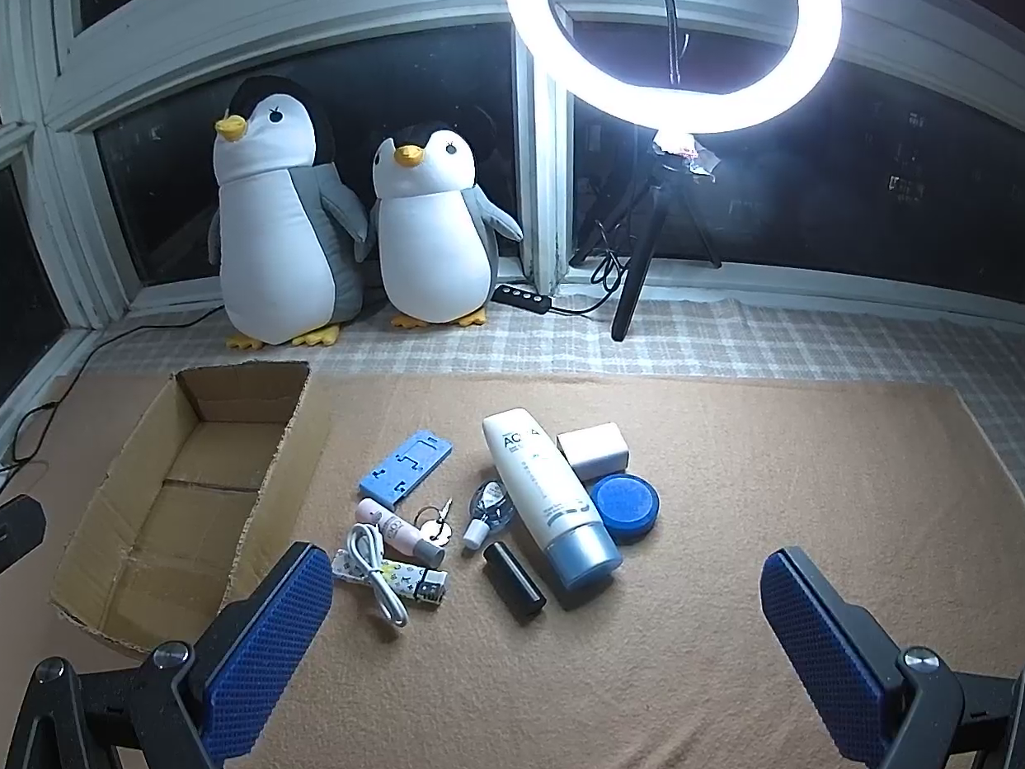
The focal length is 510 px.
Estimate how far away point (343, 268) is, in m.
0.50
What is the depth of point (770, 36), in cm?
37.2
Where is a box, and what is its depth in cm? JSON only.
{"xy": [191, 514], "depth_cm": 33.9}
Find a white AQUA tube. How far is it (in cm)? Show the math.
Pixel: (548, 496)
Edges: (518, 514), (577, 478)
Span in pixels = √((577 − 518)² + (514 − 478)²) = 69 px
Actual span ≈ 4.6 cm
Distance = focal length × actual span / span in pixels = 510 × 4.6 / 69 = 34.0 cm
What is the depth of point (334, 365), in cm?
49.2
